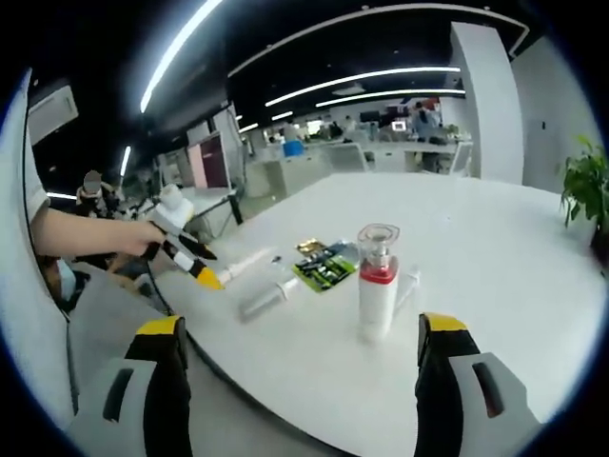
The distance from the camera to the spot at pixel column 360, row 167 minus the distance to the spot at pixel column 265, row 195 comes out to -79 inches.
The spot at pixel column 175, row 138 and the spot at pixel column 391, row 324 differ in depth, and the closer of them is the spot at pixel column 391, row 324.
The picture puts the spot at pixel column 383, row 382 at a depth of 7 inches.
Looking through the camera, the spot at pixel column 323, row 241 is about 21 inches away.
